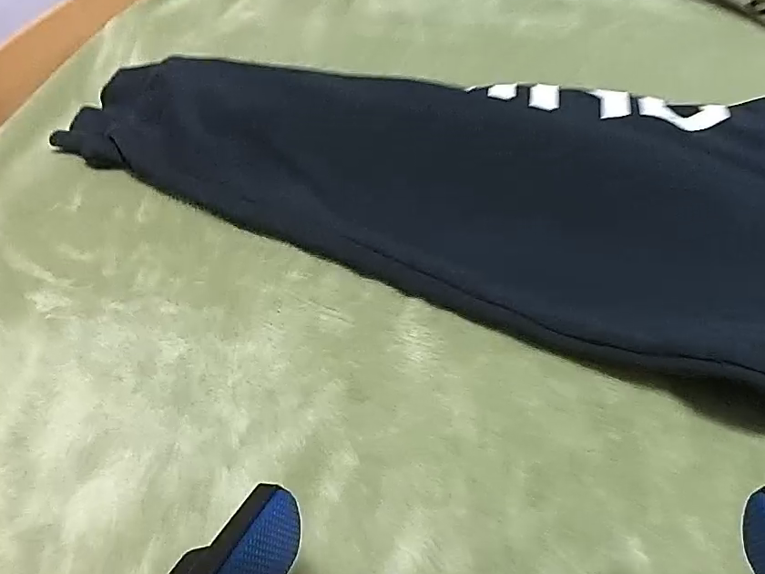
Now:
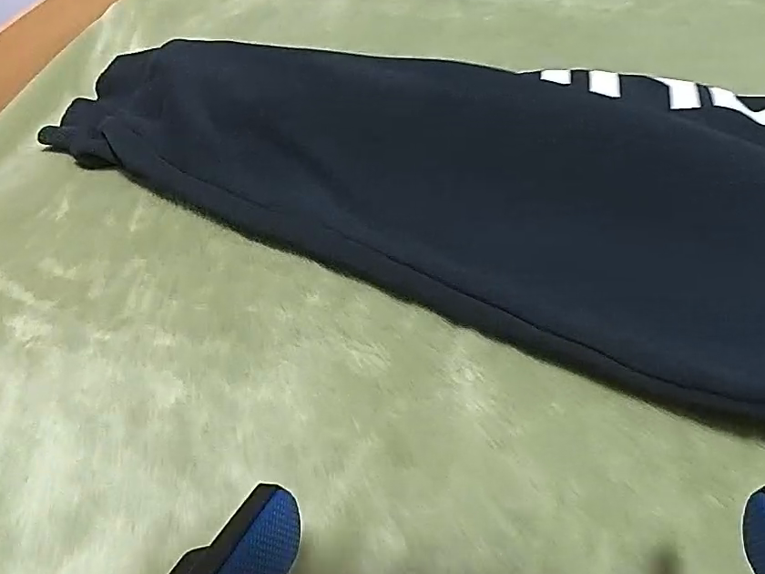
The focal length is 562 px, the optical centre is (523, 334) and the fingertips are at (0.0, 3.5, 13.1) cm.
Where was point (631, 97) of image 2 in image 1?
[567, 110]
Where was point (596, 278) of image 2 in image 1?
[525, 259]
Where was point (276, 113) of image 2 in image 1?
[267, 125]
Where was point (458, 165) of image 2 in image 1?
[417, 169]
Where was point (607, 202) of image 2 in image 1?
[540, 199]
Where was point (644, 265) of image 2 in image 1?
[567, 249]
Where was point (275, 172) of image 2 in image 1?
[264, 174]
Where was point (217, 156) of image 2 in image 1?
[213, 160]
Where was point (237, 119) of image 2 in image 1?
[231, 129]
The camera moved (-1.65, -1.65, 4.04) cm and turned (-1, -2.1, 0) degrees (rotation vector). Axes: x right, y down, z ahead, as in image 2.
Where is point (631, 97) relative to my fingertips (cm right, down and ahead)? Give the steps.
In image 1: (567, 110)
Lens distortion: too large to triangulate
Estimated depth ≈ 25.3 cm
Right of the camera ≈ 5.3 cm
Down from the camera ≈ -11.5 cm
From the fingertips = (right, down, depth) − fingertips = (5.3, -11.5, 25.3) − (0.0, 3.5, 13.1) = (5.3, -15.0, 12.2) cm
Is that point where the fingertips would close? no
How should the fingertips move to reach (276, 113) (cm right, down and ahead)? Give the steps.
In image 1: (267, 125)
Lens distortion: too large to triangulate
Estimated depth ≈ 22.7 cm
Right of the camera ≈ -11.4 cm
Down from the camera ≈ -10.2 cm
From the fingertips = (right, down, depth) − fingertips = (-11.4, -10.2, 22.7) − (0.0, 3.5, 13.1) = (-11.4, -13.7, 9.6) cm
Is that point where the fingertips would close? no
